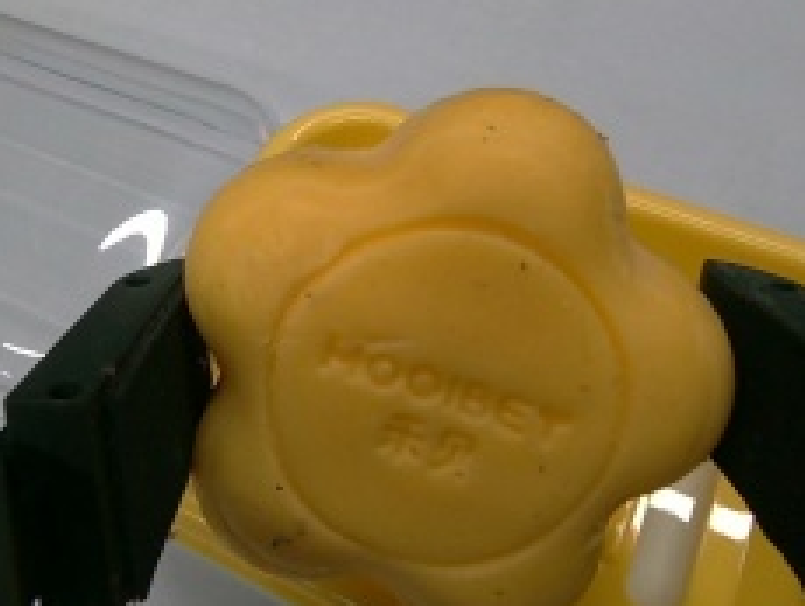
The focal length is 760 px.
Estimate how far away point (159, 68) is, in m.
0.218
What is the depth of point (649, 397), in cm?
7.3
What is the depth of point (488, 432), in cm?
7.4
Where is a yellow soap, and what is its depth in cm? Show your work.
Pixel: (474, 355)
Edge pixels: (292, 153), (577, 598)
Apparent size = √((577 - 292)² + (598 - 153)²) = 528 px
Actual size ≈ 5.4 cm
Depth = focal length · actual size / apparent size = 760 · 5.4 / 528 = 7.8 cm
